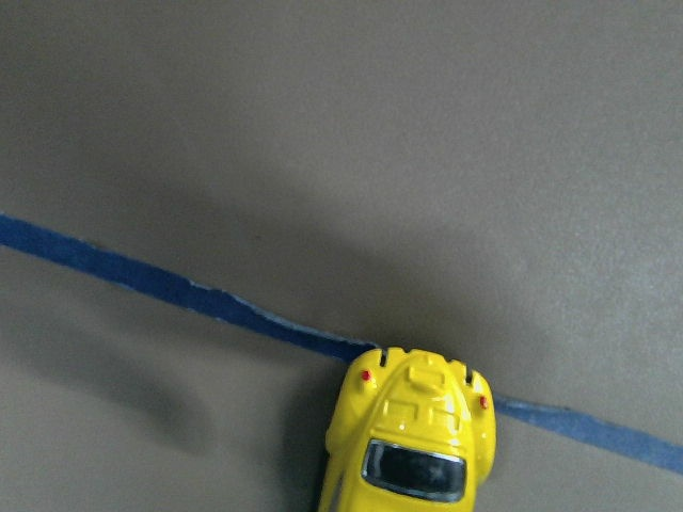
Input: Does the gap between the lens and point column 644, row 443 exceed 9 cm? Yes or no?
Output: yes
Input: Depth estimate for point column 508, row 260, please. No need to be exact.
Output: around 14 cm
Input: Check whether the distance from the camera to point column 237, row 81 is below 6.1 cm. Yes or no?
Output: no
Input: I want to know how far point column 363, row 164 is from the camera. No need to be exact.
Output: around 14 cm
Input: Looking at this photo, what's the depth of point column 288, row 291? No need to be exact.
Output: around 15 cm
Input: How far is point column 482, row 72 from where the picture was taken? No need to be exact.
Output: around 13 cm
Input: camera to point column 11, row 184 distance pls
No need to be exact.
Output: around 15 cm
